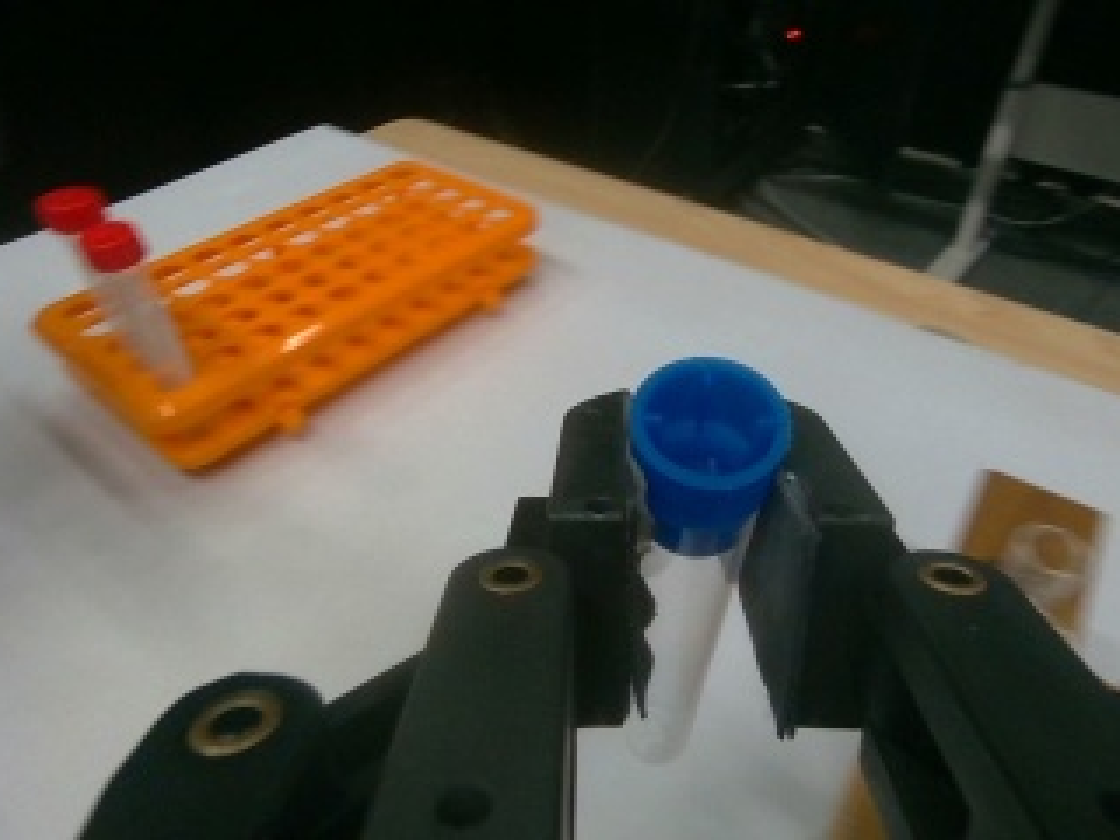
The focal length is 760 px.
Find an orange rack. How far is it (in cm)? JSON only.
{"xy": [306, 295], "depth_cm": 37.9}
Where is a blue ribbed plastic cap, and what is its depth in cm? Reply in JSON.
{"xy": [712, 421], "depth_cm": 9.5}
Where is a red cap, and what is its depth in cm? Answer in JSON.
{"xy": [68, 208], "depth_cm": 28.0}
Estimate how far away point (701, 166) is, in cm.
170.8
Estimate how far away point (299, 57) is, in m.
1.325
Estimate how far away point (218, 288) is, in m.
0.386
